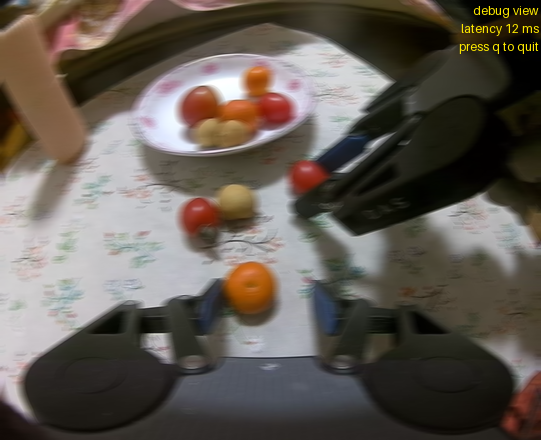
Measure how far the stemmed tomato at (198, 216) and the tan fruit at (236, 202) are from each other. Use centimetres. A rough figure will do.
3
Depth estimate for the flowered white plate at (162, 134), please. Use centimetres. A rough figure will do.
22
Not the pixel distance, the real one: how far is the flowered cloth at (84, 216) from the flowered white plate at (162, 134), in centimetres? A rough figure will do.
11
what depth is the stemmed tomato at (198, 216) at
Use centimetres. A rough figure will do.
16
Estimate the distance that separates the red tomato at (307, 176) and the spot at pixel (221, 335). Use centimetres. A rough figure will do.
13
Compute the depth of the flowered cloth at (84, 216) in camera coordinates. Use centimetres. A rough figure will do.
19
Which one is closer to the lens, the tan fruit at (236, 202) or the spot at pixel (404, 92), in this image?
spot at pixel (404, 92)
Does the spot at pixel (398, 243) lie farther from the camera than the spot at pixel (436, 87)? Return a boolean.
True
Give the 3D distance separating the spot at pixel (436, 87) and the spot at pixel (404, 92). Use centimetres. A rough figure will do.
4
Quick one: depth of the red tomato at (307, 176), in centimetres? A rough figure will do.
18
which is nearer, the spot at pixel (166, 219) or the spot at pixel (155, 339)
spot at pixel (155, 339)
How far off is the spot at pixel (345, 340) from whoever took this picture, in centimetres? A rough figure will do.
7
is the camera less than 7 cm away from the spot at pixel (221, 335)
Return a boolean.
False
